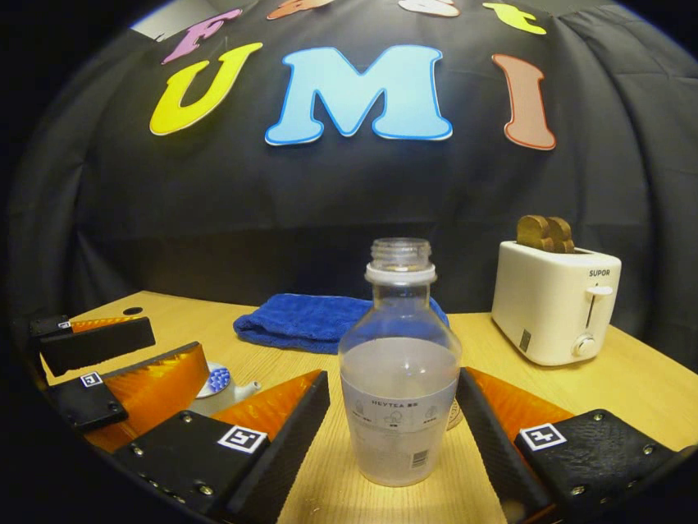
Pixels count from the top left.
Work out how far the spot at pixel (175, 298) is from the camera's viewpoint.
Answer: 551 millimetres
Which sits in front relative to the camera, the spot at pixel (358, 135) or the spot at pixel (171, 253)?
Answer: the spot at pixel (358, 135)
How far into the scene is the spot at pixel (603, 224), counting from the camera?
Answer: 376 millimetres
Work out how far the spot at pixel (541, 356) is from the camera's viewpoint.
Answer: 234 millimetres
How far into the scene is the spot at pixel (380, 438), counting from the camera?
Answer: 96 millimetres
How far is the spot at pixel (239, 383) from me, looking through this camera?
Answer: 259 millimetres
